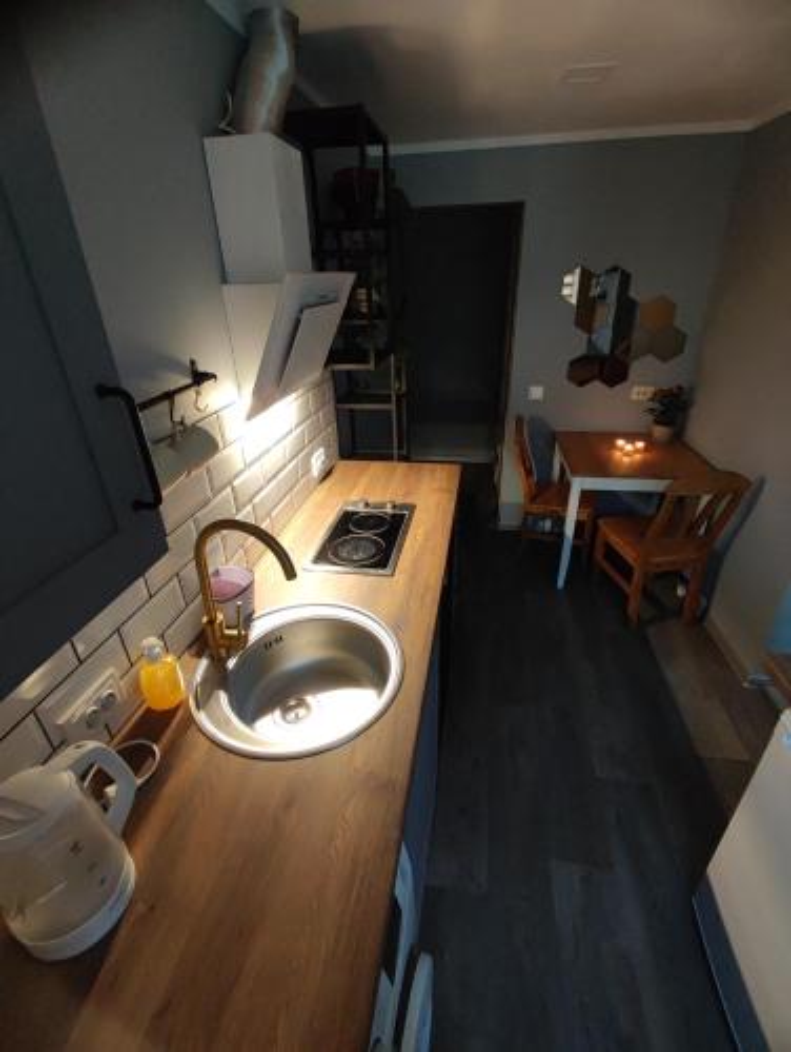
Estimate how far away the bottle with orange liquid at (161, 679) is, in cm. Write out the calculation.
Edges: (152, 636), (166, 711)
Actual size ~ 15.5 cm
Apparent size = sqrt((166 - 152)**2 + (711 - 636)**2) = 76 px
Focal length ~ 480 px
Distance = focal length * actual size / apparent size = 480 * 15.5 / 76 = 97.9 cm
